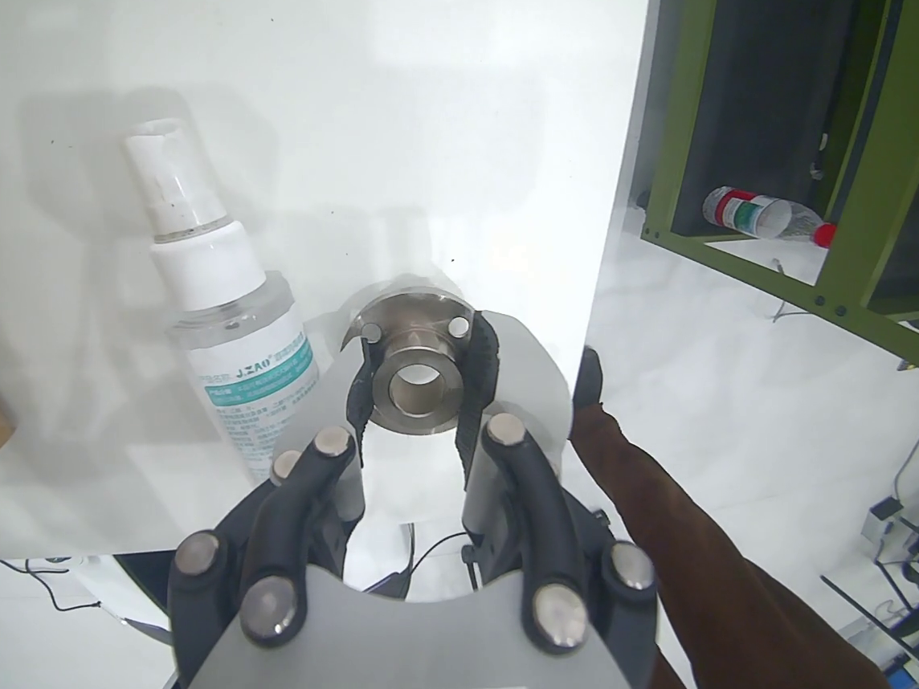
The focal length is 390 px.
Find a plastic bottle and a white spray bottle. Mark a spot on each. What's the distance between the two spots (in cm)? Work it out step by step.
Plastic bottle: pixel (757, 214), depth ≈ 57.3 cm
White spray bottle: pixel (234, 314), depth ≈ 10.8 cm
Difference in the image plane ≈ 62.2 cm
Depth difference = 57.3 - 10.8 = 46.5 cm
Straight-line distance = sqrt(difference in the image plane^2 + depth difference^2) = sqrt(62.2^2 + 46.5^2) = 77.7 cm
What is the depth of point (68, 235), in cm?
11.9
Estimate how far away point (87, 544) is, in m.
0.195
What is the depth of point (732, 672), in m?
0.422
